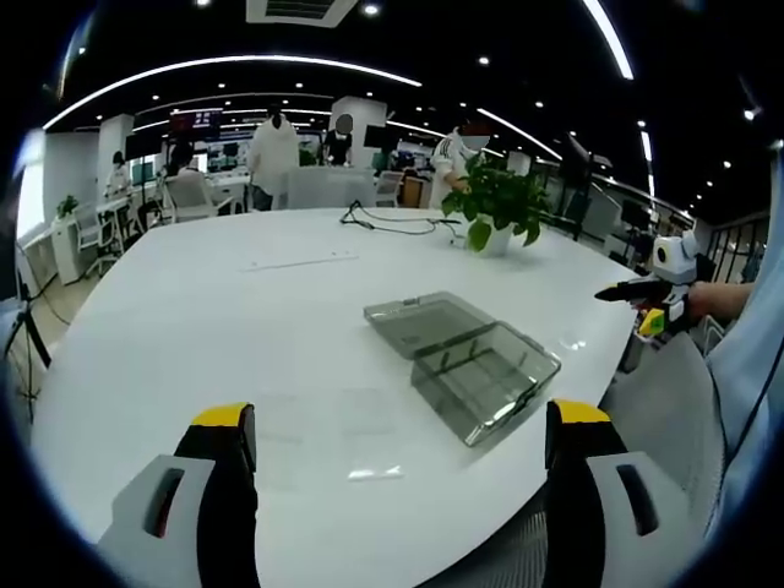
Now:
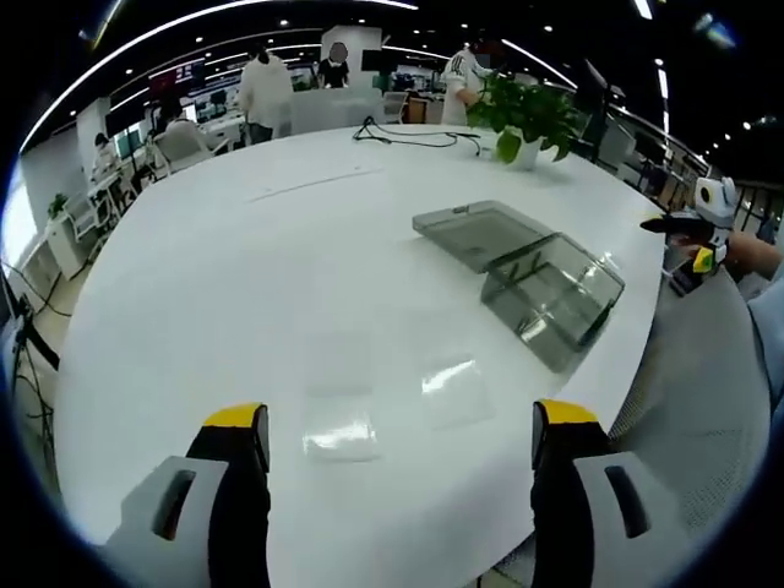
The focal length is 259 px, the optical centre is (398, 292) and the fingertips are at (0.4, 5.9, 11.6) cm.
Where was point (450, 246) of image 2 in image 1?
[388, 336]
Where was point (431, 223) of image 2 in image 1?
[379, 314]
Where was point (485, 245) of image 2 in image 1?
[422, 335]
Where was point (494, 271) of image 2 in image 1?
[419, 360]
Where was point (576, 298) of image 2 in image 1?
[511, 380]
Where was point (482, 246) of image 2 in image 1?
[419, 336]
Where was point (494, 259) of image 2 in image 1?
[419, 349]
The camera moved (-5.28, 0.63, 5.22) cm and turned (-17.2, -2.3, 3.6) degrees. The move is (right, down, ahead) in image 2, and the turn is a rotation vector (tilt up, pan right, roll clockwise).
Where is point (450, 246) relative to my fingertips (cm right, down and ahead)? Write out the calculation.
In image 1: (388, 336)
Lens distortion: small
With the camera's turn undone = (388, 336) rotated by (17.2, 2.3, -3.6) degrees = (399, 258)
Parallax in x = 399 − 450 = -51 px
Pixels from centre = 399 − 398 = 1 px
Depth = (focal length × move right − pixels from centre × move ahead) / parallax = (259 × (-5.28) − 1 × 5.22) / (-51) = (-1367.52 − 5.22) / (-51) = -1372.74 / (-51) = 26.9 cm
Right of the camera ≈ 5.6 cm
Down from the camera ≈ -4.9 cm
From the fingertips = (right, down, depth) − fingertips = (5.6, -4.9, 26.9) − (0.4, 5.9, 11.6) = (5.2, -10.8, 15.3) cm
Is that point where the fingertips would close? no
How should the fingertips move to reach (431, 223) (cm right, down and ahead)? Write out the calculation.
In image 1: (379, 314)
Lens distortion: small
With the camera's turn undone = (379, 314) rotated by (17.2, 2.3, -3.6) degrees = (388, 236)
Parallax in x = 388 − 431 = -43 px
Pixels from centre = 388 − 398 = -10 px
Depth = (focal length × move right − pixels from centre × move ahead) / parallax = (259 × (-5.28) − (-10) × 5.22) / (-43) = (-1367.52 − (-52.2)) / (-43) = -1315.32 / (-43) = 30.6 cm
Right of the camera ≈ 4.1 cm
Down from the camera ≈ -8.4 cm
From the fingertips = (right, down, depth) − fingertips = (4.1, -8.4, 30.6) − (0.4, 5.9, 11.6) = (3.7, -14.3, 19.0) cm
Is that point where the fingertips would close? no
